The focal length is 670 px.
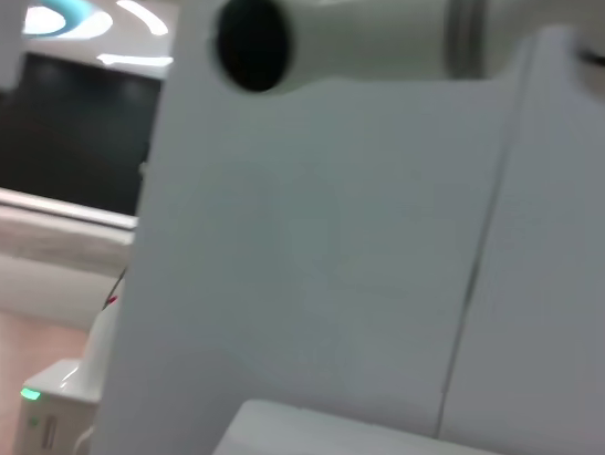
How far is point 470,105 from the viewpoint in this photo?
2.184ft

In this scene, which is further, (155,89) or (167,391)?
(155,89)

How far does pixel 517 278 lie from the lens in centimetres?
68.2

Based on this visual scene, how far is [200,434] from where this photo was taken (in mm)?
707

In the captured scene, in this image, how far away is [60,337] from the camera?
279.6cm

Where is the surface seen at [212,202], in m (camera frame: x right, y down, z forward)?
(-0.091, -0.026, 0.683)

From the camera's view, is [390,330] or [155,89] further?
[155,89]

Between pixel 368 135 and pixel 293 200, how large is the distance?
10.0 cm

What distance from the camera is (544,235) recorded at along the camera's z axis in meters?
0.677

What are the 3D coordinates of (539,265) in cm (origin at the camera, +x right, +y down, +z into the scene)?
(24.0, 3.8, 68.0)

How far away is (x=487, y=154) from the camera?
670 mm

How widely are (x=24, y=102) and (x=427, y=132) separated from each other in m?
3.965

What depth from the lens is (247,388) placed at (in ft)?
2.298

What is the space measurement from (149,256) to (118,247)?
3.392m

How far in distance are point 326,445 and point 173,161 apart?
31.5cm

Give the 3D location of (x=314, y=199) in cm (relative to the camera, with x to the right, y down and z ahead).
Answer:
(1.2, -2.8, 67.9)

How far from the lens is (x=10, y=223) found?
3.999 m

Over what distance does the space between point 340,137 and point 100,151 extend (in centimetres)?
370.6

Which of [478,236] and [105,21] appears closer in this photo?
[478,236]

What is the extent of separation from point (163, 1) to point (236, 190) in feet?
11.832

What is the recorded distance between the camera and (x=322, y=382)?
698mm
